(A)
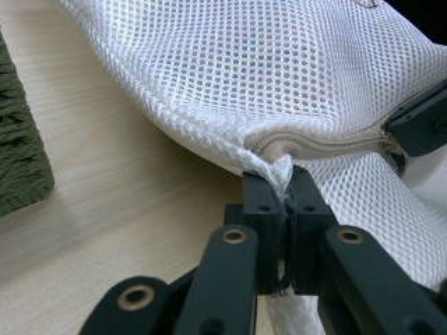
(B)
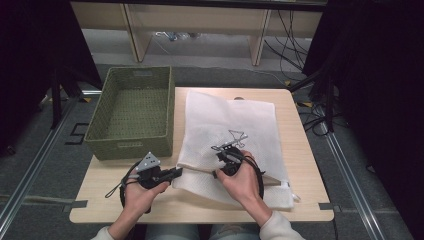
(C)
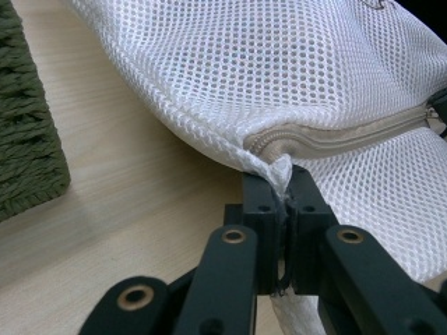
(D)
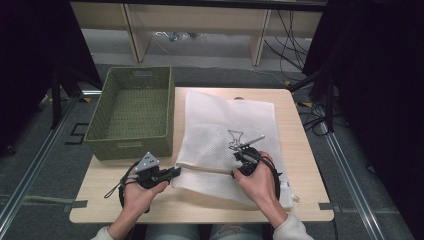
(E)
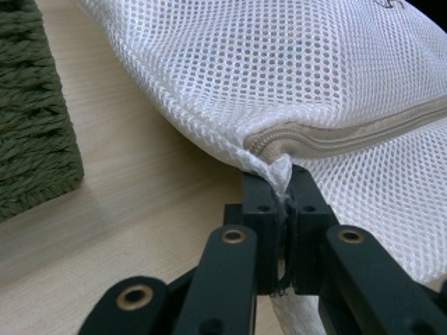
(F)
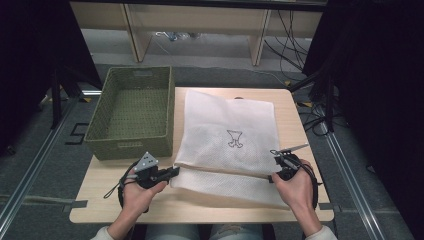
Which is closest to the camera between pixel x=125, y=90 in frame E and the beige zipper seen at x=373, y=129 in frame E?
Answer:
the beige zipper seen at x=373, y=129 in frame E
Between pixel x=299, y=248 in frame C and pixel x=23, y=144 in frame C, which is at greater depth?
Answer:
pixel x=23, y=144 in frame C
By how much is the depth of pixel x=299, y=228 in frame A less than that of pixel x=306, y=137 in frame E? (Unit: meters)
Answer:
0.046m
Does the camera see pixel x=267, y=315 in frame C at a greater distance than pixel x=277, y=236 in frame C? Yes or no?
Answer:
yes
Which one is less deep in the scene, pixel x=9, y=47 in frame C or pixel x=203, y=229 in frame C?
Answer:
pixel x=9, y=47 in frame C
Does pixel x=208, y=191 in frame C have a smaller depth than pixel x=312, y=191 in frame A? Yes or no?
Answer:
no
